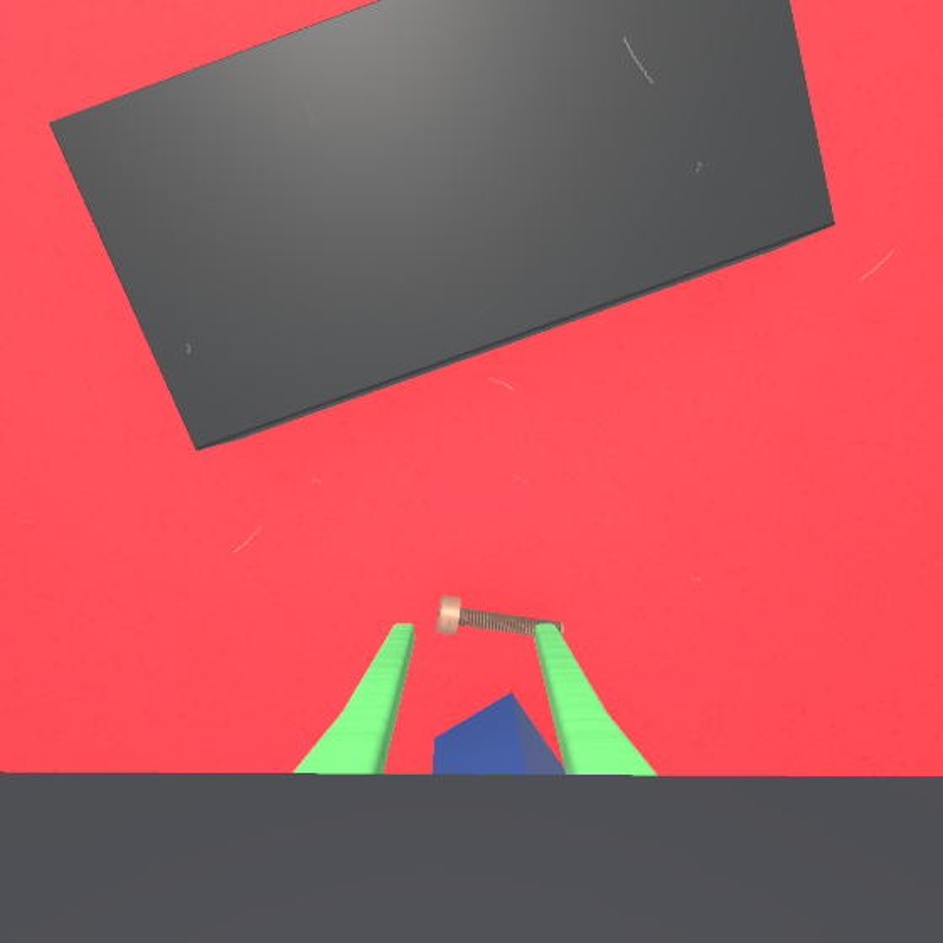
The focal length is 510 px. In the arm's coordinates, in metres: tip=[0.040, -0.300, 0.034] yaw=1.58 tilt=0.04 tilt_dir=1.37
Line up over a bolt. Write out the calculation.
Bolt: pixel (485, 618)
Where the gripper would land: (470, 583)
Gap right in the picture ≈ 0.005 m
Gap up in the picture ≈ -0.008 m
Picture right, in the arm's axes = (cos(yaw), sin(yaw)) = (cos(1.58), sin(1.58)) = (-0.009, 1.000)
Picture up, in the arm's axes = (-sin(yaw), cos(yaw)) = (-1.000, -0.009)
Move = gap right * picture right + gap up * picture up = 0.005 * (-0.009, 1.000) + (-0.008) * (-1.000, -0.009) = (0.008, 0.005) m
New position = tip + move = (0.040, -0.300) + (0.008, 0.005) = (0.048, -0.295) m
Distance to move = sqrt(0.008^2 + 0.005^2) = 0.009 m
Lined up before moving (within 0.02 m)? 0.009 < 0.02, so yes
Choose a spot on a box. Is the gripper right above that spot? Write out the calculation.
Box: pixel (438, 187)
Where the gripper would land: (470, 583)
Gap right in the picture ≈ -0.008 m
Gap up in the picture ≈ 0.109 m
Picture right, in the arm's axes = (cos(yaw), sin(yaw)) = (cos(1.58), sin(1.58)) = (-0.009, 1.000)
Picture up, in the arm's axes = (-sin(yaw), cos(yaw)) = (-1.000, -0.009)
Move = gap right * picture right + gap up * picture up = -0.008 * (-0.009, 1.000) + 0.109 * (-1.000, -0.009) = (-0.109, -0.009) m
New position = tip + move = (0.040, -0.300) + (-0.109, -0.009) = (-0.069, -0.309) m
Distance to move = sqrt((-0.109)^2 + (-0.009)^2) = 0.109 m
Lined up (within 0.02 m)? 0.109 >= 0.02, so no
